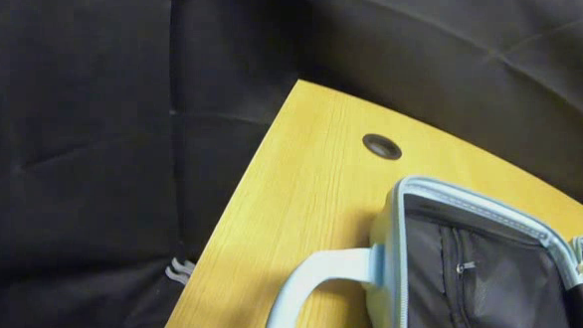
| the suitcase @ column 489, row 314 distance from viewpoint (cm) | 16.3 |
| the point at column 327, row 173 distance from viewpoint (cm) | 31.6 |
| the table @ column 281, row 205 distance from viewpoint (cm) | 25.9 |
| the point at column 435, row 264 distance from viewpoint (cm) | 19.6 |
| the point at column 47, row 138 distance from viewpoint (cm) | 38.1 |
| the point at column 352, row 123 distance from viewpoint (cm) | 42.6 |
